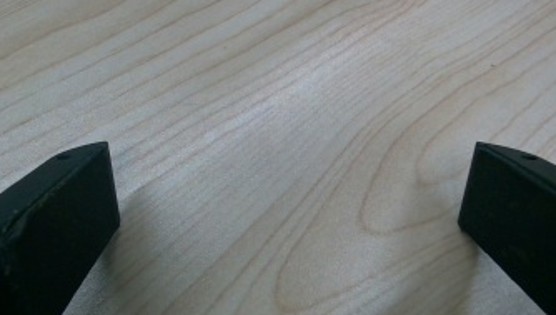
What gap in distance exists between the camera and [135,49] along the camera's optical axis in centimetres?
12.8

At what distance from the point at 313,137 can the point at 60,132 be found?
81 millimetres

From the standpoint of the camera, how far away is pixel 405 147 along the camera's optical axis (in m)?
0.118

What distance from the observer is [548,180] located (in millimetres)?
70

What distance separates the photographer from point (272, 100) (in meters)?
0.122

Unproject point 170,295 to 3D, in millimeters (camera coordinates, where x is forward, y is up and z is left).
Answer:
(94, -37, 29)

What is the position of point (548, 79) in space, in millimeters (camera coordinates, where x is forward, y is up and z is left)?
(134, 28, -97)

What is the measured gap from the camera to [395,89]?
0.128m

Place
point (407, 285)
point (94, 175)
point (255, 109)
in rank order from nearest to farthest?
point (94, 175) < point (407, 285) < point (255, 109)

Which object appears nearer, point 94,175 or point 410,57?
point 94,175

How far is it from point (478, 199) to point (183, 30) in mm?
110

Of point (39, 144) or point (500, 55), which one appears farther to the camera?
point (500, 55)

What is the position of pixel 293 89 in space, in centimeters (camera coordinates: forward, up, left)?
(12.5, 2.4, -0.5)

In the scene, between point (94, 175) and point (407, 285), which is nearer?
point (94, 175)

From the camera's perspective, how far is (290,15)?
0.458 feet

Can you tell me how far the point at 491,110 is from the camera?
0.415ft

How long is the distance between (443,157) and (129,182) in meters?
0.098

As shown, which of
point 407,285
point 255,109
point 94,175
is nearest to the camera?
point 94,175

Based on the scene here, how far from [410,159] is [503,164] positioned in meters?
0.038

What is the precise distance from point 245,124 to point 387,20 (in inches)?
2.82

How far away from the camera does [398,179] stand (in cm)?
11.3

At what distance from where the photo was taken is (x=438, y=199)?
0.365 feet

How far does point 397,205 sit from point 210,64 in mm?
78
